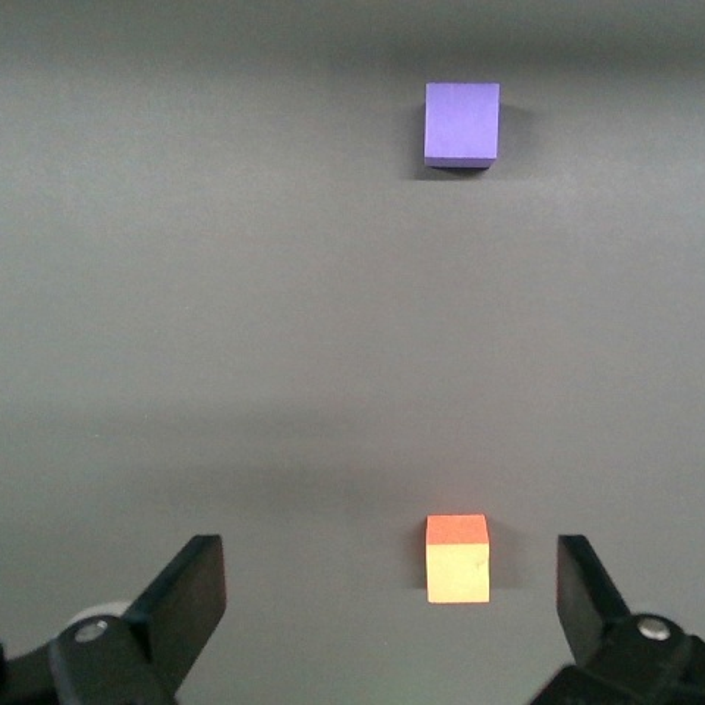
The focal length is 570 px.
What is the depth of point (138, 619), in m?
0.116
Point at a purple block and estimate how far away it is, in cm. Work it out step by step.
Location: (460, 109)
Endpoints: (426, 124), (497, 124)
Span in the image = 497 - 426 = 71 px
Actual span ≈ 5.9 cm
Depth = focal length · actual span / span in the image = 570 · 5.9 / 71 = 47.4 cm
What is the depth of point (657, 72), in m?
0.519
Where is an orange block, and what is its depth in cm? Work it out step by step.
Location: (457, 536)
Endpoints: (457, 516), (457, 602)
Span in the image = 602 - 516 = 86 px
Actual span ≈ 8.3 cm
Depth = focal length · actual span / span in the image = 570 · 8.3 / 86 = 55.0 cm
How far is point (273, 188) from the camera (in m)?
0.550
